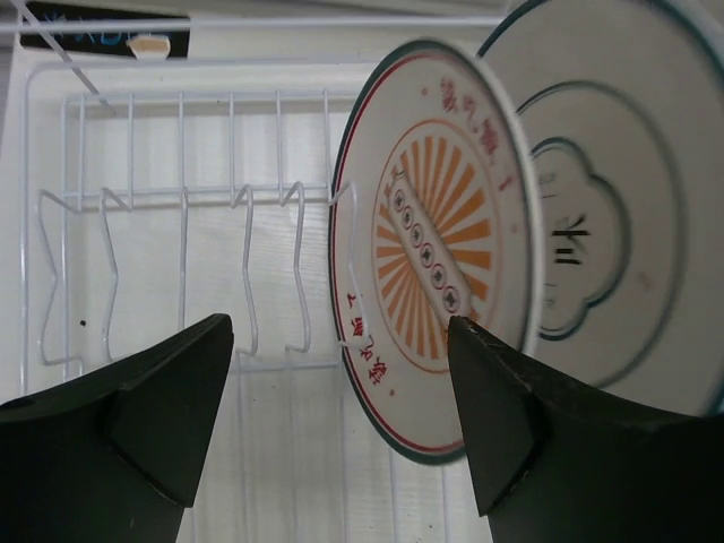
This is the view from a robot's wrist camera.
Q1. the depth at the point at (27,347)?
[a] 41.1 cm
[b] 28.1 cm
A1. [b]

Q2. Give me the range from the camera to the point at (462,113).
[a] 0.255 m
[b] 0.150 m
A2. [b]

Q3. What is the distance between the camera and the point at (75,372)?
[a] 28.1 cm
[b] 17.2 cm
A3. [a]

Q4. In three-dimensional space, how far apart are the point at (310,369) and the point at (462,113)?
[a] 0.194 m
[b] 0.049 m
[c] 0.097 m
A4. [a]

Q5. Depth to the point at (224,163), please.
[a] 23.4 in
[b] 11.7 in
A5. [b]

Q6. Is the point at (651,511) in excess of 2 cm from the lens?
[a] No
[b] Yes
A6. [b]

